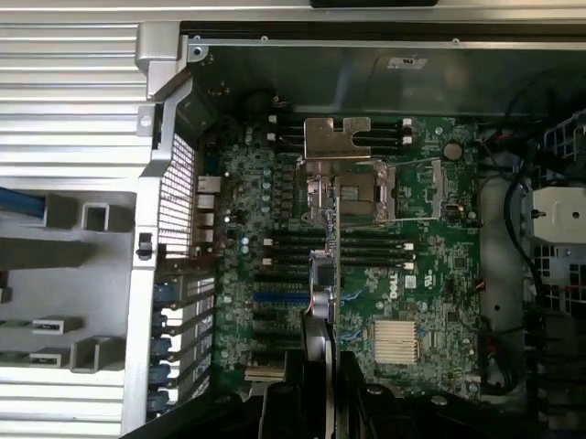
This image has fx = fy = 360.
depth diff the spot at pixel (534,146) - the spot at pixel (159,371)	0.12 m
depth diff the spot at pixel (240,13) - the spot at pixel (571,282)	0.12 m
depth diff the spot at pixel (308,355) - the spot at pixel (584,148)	-0.20 m
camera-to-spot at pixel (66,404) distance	0.41 m
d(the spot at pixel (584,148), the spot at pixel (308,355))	0.35 m
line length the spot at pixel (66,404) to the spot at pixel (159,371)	0.23 m
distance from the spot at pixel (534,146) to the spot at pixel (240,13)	0.38 m
